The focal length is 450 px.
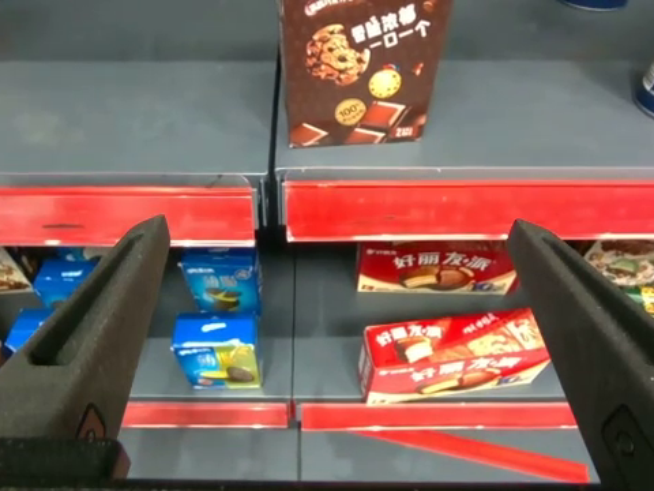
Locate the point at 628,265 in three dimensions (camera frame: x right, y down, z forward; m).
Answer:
(0.429, 0.028, 0.647)

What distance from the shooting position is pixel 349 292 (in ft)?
2.40

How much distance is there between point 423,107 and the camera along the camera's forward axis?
0.30 meters

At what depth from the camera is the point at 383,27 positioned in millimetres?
251

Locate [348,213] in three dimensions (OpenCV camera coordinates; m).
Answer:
(0.014, -0.022, 0.307)

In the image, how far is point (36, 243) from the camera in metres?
0.30

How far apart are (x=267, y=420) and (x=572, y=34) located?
0.58 metres

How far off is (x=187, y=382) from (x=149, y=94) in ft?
1.37

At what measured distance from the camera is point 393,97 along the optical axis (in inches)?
11.42

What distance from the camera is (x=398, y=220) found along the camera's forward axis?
31.6 cm

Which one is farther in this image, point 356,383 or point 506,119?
point 356,383

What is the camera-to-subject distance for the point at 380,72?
27.4 centimetres

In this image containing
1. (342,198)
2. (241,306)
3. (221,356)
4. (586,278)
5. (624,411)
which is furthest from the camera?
(241,306)

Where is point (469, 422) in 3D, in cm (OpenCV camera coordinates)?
(20.1, 25.1, 63.9)

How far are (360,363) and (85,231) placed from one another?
42.0cm

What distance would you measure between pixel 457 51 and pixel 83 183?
1.070 ft

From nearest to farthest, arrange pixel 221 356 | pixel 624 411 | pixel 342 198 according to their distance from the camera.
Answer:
pixel 624 411 → pixel 342 198 → pixel 221 356

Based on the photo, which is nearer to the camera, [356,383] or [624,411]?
[624,411]

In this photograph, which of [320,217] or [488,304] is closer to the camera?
[320,217]

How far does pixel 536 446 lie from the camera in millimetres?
903

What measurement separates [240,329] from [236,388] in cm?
12.1

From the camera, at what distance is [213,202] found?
29.1 centimetres

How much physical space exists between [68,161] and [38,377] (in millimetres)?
265
